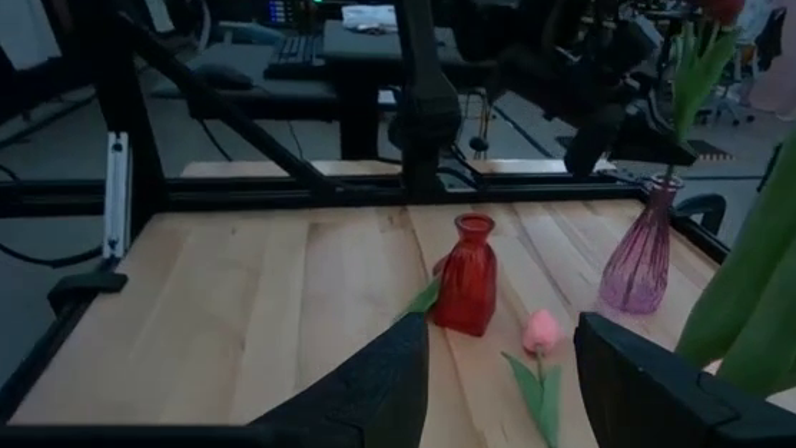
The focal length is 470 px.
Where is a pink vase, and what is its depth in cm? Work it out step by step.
Location: (639, 261)
Edge pixels: (625, 314), (659, 179)
Size in pixels = √((659 - 625)² + (314 - 179)²) = 139 px
Actual size ≈ 14.7 cm
Distance = focal length · actual size / size in pixels = 470 · 14.7 / 139 = 49.7 cm
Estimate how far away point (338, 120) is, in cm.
97.4
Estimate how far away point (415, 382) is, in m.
0.086
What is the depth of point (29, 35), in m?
2.740
